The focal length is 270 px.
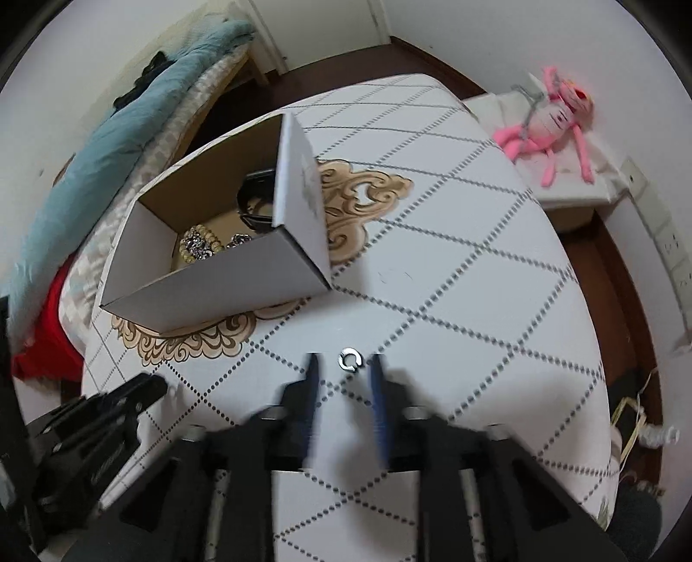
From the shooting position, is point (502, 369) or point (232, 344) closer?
point (502, 369)

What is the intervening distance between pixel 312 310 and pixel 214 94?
3.808 ft

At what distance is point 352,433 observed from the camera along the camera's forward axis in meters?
0.13

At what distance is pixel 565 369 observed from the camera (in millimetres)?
108

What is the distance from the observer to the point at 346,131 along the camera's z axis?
236 millimetres

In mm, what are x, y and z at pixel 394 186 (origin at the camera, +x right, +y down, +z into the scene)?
(38, -82, 190)

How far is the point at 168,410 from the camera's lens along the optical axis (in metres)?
0.17

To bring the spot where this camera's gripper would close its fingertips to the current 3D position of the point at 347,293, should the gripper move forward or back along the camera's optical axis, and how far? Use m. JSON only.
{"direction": "forward", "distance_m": 0.037}

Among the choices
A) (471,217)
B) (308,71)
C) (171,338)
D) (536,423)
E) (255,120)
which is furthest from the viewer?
(308,71)

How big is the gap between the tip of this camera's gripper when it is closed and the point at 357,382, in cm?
2.0

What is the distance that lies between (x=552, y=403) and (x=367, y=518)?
12.1 cm

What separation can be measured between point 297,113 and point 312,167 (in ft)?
0.57

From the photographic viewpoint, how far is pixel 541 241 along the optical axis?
0.14 meters

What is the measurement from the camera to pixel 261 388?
0.515 feet

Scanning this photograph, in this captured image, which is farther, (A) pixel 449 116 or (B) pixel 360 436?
(A) pixel 449 116

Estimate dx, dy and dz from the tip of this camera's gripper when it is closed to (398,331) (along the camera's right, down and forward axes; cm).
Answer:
(2.9, -1.5, 1.9)

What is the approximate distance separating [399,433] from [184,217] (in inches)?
10.50

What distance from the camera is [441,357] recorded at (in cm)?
13.5

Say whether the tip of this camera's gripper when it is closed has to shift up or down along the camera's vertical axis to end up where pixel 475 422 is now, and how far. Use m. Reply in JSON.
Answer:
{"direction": "down", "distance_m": 0.031}

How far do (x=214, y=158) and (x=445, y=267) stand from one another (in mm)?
194

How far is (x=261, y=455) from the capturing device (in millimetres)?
54

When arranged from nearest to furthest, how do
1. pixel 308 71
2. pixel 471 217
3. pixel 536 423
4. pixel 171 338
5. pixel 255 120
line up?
pixel 536 423, pixel 471 217, pixel 171 338, pixel 255 120, pixel 308 71

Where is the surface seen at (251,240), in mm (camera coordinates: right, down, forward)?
(-41, -24, 112)

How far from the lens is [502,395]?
11.7 centimetres

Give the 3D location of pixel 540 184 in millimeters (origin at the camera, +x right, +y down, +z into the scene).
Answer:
(406, -225, 405)

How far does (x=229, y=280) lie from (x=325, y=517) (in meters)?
0.15

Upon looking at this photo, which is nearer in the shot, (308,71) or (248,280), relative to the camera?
(248,280)
